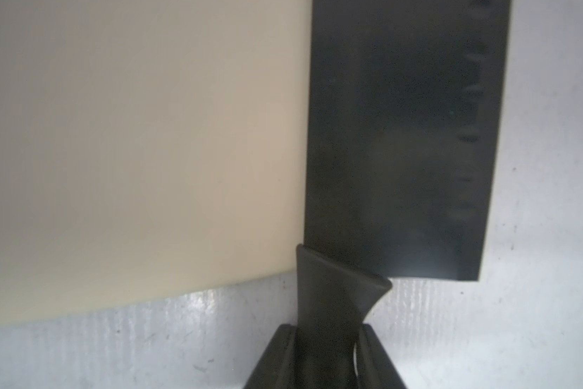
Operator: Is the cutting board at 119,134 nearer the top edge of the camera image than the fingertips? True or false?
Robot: True.
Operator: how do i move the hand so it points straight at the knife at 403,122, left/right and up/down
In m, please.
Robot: 0.039 meters to the right, 0.067 meters up.
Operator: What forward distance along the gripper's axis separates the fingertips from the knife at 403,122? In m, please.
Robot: Approx. 0.026 meters.
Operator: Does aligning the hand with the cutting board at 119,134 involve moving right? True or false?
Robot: False.
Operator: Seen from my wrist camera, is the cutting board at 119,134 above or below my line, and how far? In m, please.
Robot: 0.066 meters up.
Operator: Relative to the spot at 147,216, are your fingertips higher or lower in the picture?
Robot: Lower.
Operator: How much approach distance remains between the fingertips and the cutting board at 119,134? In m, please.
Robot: Approx. 0.014 meters.
